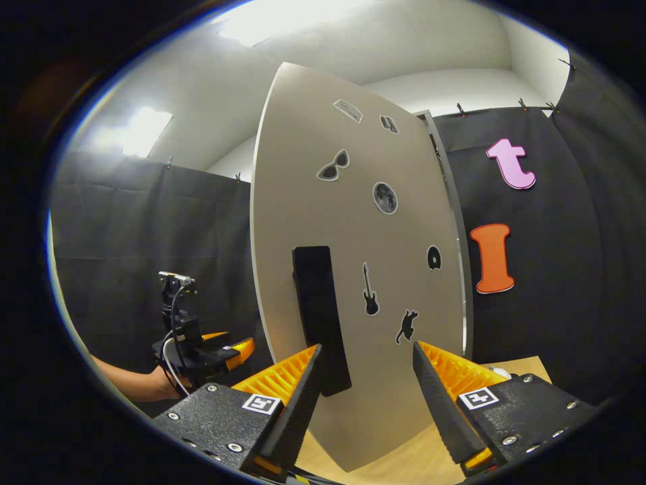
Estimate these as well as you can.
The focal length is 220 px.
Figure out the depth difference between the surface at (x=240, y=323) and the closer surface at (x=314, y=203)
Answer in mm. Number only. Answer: 755
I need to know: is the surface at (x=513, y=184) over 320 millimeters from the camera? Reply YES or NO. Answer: YES
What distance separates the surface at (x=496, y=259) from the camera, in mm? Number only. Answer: 589
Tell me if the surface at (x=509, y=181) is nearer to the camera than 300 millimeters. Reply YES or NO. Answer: NO
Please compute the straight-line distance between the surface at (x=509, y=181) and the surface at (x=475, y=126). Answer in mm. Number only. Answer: 331
